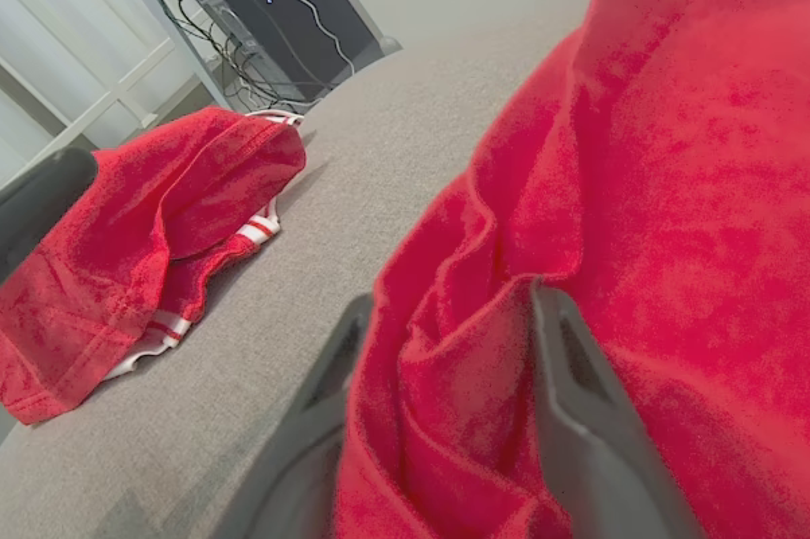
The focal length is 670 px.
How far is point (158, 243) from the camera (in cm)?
34.3
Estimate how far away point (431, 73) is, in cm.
44.2
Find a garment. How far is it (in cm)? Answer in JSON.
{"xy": [111, 277], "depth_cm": 33.1}
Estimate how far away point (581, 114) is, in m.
0.131
